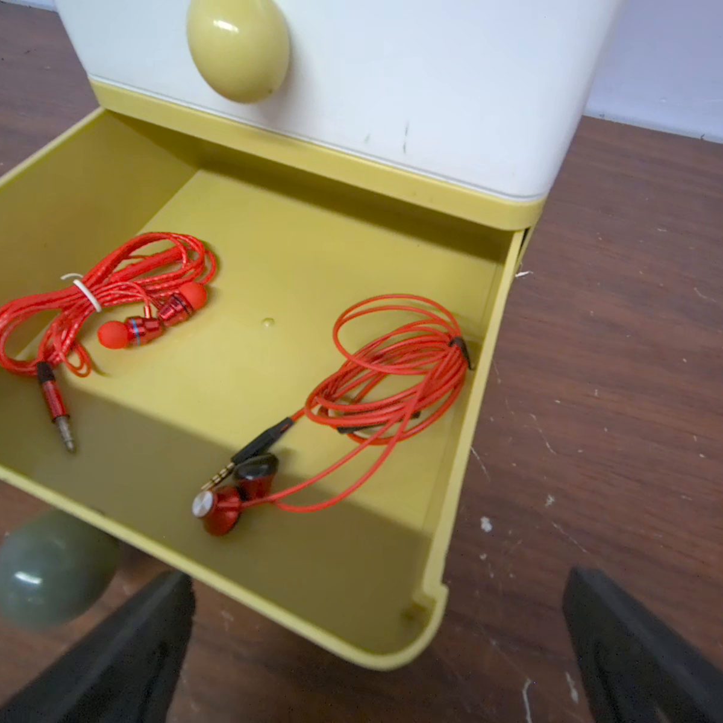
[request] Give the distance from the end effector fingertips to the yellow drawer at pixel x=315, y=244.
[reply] approximately 17.6 cm
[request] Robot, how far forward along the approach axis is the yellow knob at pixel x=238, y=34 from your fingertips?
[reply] approximately 7.8 cm
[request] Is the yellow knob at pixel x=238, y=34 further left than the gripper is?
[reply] yes
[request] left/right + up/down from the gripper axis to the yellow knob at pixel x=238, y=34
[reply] left: 3.7 cm, up: 11.5 cm
